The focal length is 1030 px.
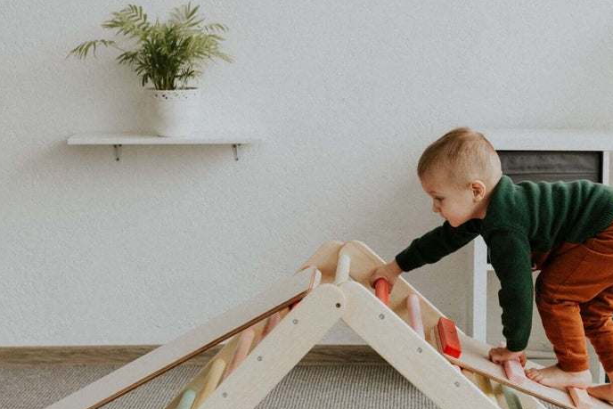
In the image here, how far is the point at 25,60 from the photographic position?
372 centimetres

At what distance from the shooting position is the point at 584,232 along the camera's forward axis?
231 centimetres

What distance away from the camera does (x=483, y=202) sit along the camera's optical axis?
7.44 ft

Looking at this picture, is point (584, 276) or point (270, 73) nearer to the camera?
point (584, 276)

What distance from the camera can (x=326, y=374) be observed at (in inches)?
141

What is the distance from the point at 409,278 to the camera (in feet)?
12.2

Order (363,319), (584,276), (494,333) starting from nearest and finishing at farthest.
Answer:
(363,319), (584,276), (494,333)

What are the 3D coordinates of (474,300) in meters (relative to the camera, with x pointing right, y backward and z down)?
(0.54, -3.28, 0.31)

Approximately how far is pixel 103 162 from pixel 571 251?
1.94 m

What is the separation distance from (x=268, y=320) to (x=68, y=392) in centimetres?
135

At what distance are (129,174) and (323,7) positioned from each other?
911 mm

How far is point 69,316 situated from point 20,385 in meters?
0.32

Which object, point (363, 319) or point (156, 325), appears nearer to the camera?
point (363, 319)

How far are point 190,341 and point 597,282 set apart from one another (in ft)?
3.08

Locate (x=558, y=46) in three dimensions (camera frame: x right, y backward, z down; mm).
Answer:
(884, -3551, -555)

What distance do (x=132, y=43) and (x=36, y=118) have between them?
0.44 m

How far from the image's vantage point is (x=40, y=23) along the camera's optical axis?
3702mm

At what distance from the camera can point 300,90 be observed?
3.66 meters

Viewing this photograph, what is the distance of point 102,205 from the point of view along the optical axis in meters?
3.76

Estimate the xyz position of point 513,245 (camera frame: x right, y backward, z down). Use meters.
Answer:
(0.45, -2.20, 0.09)

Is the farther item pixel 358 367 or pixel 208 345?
pixel 358 367

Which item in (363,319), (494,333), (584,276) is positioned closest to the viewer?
(363,319)

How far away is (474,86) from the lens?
11.8 feet
